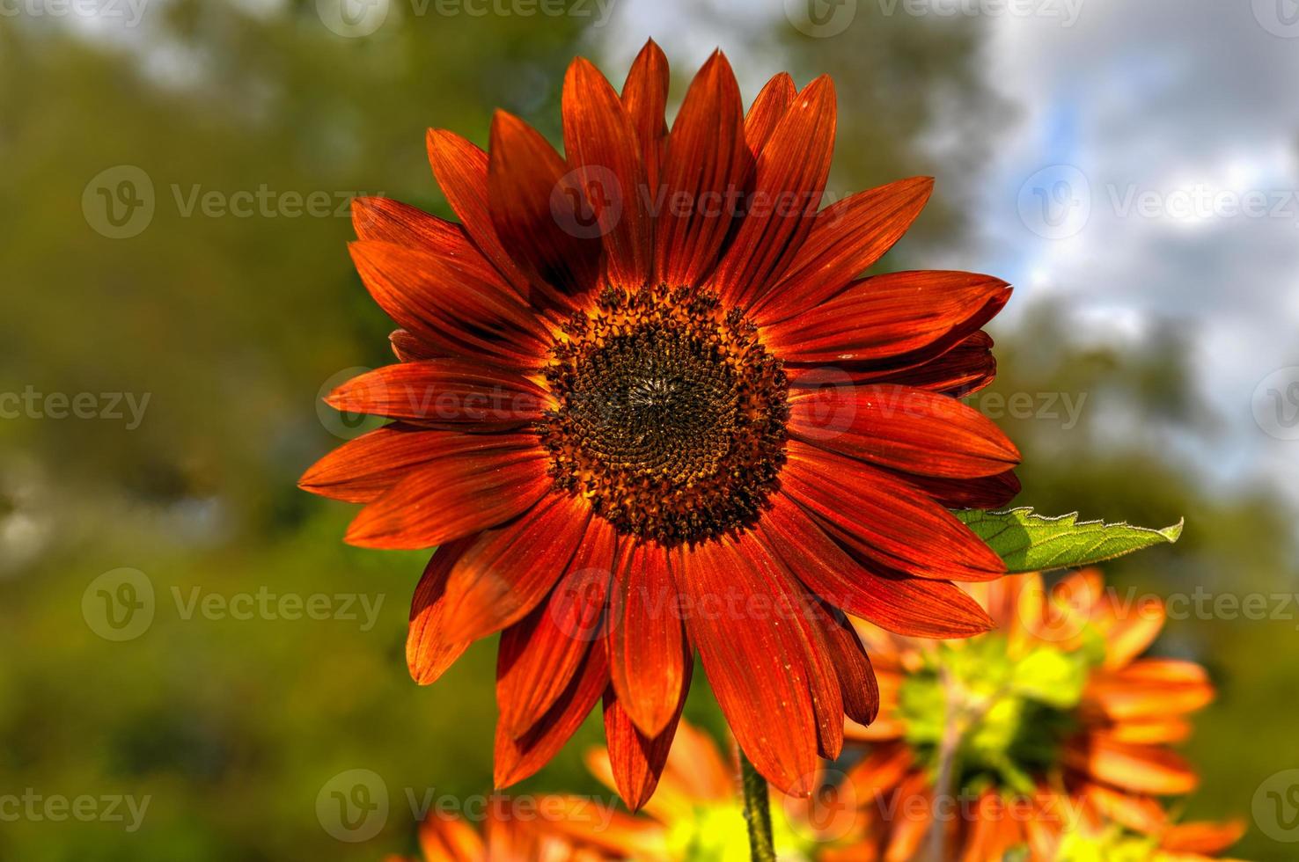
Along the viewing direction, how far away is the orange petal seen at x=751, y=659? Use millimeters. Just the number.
219
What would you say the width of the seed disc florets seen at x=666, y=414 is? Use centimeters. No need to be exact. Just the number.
6
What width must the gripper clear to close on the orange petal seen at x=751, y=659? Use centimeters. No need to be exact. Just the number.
2
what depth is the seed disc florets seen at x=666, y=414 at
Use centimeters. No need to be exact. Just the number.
26
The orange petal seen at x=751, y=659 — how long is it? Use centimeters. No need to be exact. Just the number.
5
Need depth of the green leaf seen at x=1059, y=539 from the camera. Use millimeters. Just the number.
206
